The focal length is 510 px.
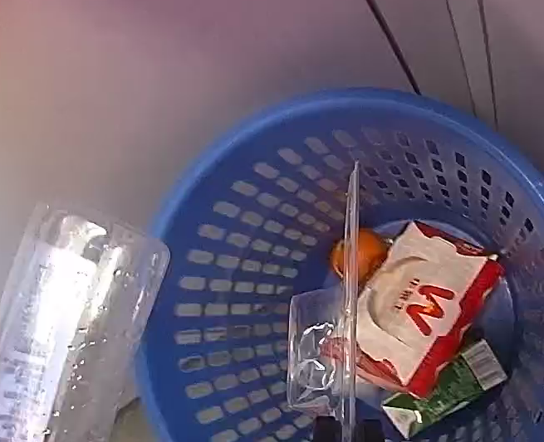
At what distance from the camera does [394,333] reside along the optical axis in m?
0.377

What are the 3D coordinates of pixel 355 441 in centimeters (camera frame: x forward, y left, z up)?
(10.3, -1.8, -4.8)

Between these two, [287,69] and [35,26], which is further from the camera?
[287,69]

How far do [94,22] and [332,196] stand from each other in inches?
8.60

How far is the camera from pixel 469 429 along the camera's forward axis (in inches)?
13.31

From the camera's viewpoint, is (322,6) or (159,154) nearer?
(322,6)

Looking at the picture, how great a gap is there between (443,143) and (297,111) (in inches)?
3.05

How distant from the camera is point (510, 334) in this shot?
36.5 centimetres

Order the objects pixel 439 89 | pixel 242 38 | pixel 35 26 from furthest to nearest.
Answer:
pixel 439 89, pixel 242 38, pixel 35 26

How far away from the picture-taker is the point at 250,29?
0.275 metres

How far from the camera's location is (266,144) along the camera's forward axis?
0.288m

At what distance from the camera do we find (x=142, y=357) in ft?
0.927

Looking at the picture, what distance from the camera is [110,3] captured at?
213 millimetres

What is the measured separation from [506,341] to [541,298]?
11.7 centimetres

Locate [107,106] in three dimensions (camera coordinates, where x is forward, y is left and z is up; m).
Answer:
(0.271, 0.092, 0.065)

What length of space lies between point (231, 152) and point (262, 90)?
0.070 metres

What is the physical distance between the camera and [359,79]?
0.371 m

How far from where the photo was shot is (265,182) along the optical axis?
32.4 cm

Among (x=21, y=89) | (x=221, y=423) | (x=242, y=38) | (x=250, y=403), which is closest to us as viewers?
(x=21, y=89)

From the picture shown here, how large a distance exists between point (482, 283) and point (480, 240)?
0.169 ft

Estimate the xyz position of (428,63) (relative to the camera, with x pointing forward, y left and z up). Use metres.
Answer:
(0.389, -0.122, 0.131)

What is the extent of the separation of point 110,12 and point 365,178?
0.212 metres
